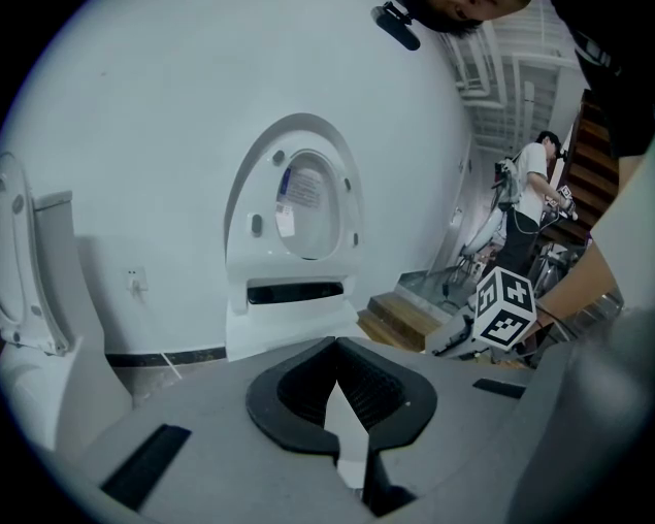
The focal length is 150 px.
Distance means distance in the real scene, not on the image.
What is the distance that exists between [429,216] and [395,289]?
0.75 meters

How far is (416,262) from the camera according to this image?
1435mm

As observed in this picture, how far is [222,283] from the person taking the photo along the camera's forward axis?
49.8 cm

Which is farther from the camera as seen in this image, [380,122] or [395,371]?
[380,122]

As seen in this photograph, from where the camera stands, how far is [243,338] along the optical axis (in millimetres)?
317

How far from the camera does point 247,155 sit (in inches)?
10.92

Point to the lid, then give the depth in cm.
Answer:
(301, 205), 45.0 cm

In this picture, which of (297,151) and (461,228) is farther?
(461,228)

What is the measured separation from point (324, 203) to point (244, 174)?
26.1 centimetres

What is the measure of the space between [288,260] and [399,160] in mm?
855

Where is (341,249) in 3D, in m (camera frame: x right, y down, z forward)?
(0.043, -0.039, 0.460)

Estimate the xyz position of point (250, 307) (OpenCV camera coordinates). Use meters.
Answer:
(-0.183, 0.109, 0.340)

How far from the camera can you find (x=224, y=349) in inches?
23.50

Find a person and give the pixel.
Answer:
(534, 172)

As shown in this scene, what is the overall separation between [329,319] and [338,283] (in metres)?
0.12

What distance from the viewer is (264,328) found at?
0.35 m

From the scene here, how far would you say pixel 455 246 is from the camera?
228.7 centimetres

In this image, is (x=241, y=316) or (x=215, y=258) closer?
(x=241, y=316)

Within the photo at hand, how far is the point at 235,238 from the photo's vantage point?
28.5 cm
